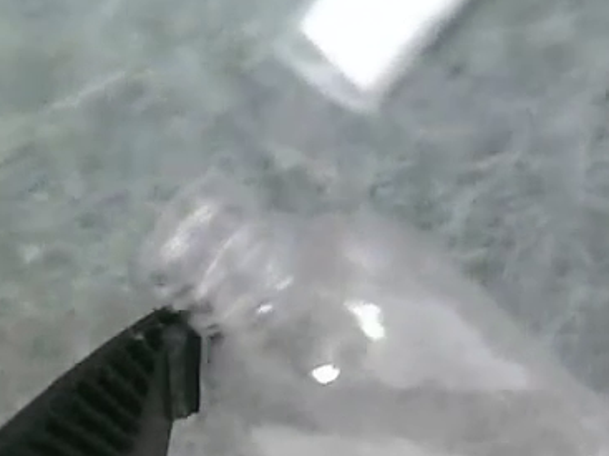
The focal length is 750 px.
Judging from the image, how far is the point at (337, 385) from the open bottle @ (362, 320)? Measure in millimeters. 14 mm or so.
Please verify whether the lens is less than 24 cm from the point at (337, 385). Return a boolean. true
